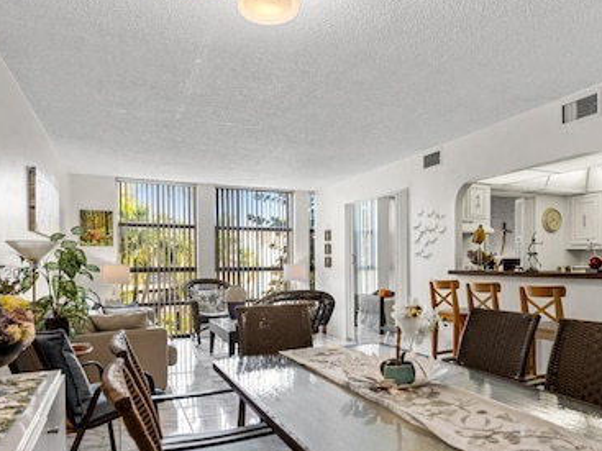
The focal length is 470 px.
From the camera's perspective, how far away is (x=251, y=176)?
742 centimetres

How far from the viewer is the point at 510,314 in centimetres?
223

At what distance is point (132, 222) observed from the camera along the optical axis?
822cm

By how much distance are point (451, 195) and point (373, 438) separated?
4.01 metres

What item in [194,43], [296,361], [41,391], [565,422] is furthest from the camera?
[194,43]

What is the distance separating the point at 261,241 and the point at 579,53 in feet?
21.6

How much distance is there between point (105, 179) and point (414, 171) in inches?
192

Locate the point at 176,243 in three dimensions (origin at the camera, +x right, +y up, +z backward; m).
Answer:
(-2.11, -0.35, -8.38)

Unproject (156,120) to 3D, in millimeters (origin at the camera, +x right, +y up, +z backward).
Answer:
(-1309, 947, -4651)

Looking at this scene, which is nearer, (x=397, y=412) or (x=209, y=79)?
(x=397, y=412)

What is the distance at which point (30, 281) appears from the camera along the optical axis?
3.46 metres

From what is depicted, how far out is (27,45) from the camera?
317 centimetres

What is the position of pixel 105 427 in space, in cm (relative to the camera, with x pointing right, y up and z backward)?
(-149, -157, -367)

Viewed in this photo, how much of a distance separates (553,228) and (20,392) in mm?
6814

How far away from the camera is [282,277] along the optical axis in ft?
28.2

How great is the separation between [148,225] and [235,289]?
202cm

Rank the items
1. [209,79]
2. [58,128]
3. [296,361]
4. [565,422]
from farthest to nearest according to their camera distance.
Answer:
[58,128] → [209,79] → [296,361] → [565,422]

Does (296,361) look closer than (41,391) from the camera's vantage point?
No

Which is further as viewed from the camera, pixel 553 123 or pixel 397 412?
pixel 553 123

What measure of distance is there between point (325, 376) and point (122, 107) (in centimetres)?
318

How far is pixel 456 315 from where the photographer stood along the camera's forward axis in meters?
4.26

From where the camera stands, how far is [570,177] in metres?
6.23

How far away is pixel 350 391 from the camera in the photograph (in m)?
1.89
